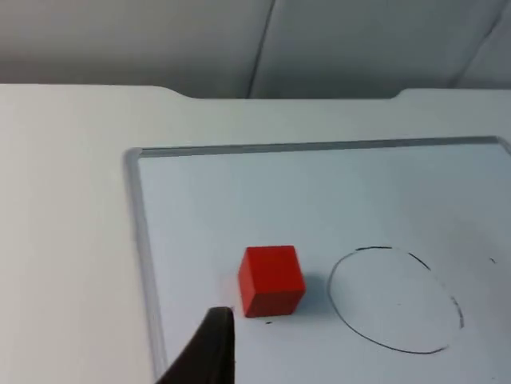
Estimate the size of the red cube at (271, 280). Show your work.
True size: about 6.6 cm
Edge pixels: (269, 247), (274, 315)
Apparent size = sqrt((274 - 269)^2 + (315 - 247)^2) = 68 px
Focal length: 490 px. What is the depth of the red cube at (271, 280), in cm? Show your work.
Depth = focal length * true size / apparent size = 490 * 6.6 / 68 = 47.6 cm
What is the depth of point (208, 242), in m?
0.519
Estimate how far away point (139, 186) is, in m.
0.556
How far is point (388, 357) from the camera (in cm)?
47.1
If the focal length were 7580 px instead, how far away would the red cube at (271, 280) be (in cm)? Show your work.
Depth = focal length * true size / apparent size = 7580 * 6.6 / 68 = 735.7 cm
